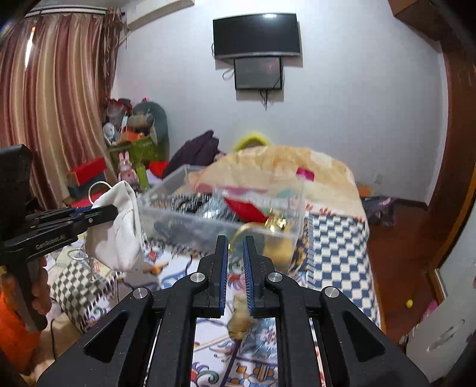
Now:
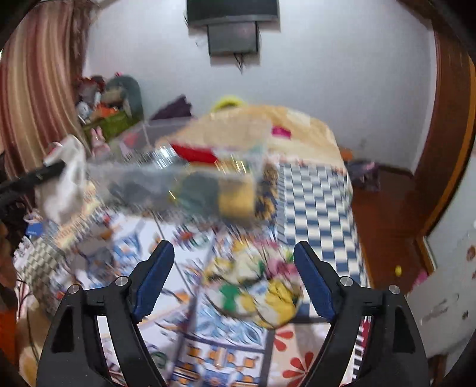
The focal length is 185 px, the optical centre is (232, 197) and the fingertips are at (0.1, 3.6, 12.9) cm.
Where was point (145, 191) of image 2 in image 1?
[194, 236]
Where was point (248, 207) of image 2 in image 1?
[287, 257]
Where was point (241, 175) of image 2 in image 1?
[283, 231]
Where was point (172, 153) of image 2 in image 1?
[218, 203]
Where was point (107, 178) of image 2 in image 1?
[155, 219]
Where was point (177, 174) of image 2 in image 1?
[227, 227]
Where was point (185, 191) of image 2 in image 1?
[235, 242]
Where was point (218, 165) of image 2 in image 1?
[264, 221]
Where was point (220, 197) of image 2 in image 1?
[265, 248]
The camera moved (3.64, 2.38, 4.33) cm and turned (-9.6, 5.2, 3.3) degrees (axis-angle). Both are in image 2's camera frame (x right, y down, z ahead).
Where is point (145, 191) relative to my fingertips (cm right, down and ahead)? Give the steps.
Same point in image 1: (194, 236)
Lens distortion: too large to triangulate
Estimated depth: about 21.2 cm
Right of the camera: about -10.8 cm
Down from the camera: about -0.7 cm
From the fingertips = (right, down, depth) - fingertips = (-10.8, -0.7, 21.2) - (0.1, 3.6, 12.9) = (-10.9, -4.3, 8.3) cm
Between the fingers? no
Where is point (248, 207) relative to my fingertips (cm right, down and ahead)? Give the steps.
Same point in image 1: (287, 257)
Lens distortion: too large to triangulate
Estimated depth: about 18.6 cm
Right of the camera = (x - centre x) * depth / focal length = (248 - 232) * 18.6 / 185 = 1.6 cm
Down from the camera = (y - centre y) * depth / focal length = (207 - 197) * 18.6 / 185 = 1.0 cm
From the fingertips = (right, down, depth) - fingertips = (1.6, 1.0, 18.6) - (0.1, 3.6, 12.9) = (1.5, -2.6, 5.7) cm
Between the fingers? no
